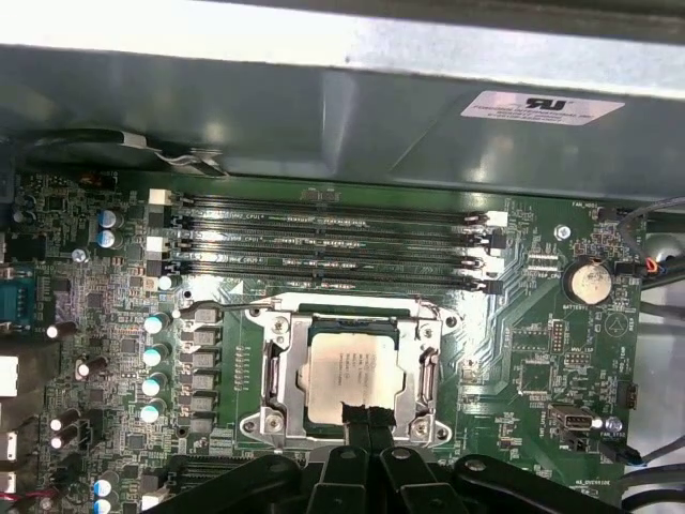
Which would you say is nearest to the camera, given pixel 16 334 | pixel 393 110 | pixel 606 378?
pixel 393 110

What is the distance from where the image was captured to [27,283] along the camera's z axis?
19.5 cm

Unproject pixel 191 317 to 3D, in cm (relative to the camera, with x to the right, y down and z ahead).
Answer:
(-7.1, 2.6, 20.2)

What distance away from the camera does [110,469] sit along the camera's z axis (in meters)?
0.203

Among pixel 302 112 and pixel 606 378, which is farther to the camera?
pixel 606 378

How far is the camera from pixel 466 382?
0.209m

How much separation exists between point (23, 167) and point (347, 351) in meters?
0.173

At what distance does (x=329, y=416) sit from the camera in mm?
199

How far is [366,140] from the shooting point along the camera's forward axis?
0.131 metres

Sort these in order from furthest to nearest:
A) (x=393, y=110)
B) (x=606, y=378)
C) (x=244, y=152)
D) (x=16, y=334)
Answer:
(x=606, y=378) > (x=16, y=334) > (x=244, y=152) > (x=393, y=110)

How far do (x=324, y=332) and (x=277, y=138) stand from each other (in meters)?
0.094

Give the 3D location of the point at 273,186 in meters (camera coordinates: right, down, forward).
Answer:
(-0.032, -0.036, 0.200)

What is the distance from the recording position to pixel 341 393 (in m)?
0.199

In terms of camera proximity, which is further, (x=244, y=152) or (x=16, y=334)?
(x=16, y=334)

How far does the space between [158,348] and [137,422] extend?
40 mm

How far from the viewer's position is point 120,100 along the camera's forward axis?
115mm

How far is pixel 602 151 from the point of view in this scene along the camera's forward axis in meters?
0.122

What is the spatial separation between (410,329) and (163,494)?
5.27 inches

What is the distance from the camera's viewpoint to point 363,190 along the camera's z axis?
7.94 inches

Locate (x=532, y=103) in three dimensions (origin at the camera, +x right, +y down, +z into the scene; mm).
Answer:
(41, -34, 90)

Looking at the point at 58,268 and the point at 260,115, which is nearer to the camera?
the point at 260,115

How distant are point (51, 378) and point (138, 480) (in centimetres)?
6.4

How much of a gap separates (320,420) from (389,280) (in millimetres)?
74
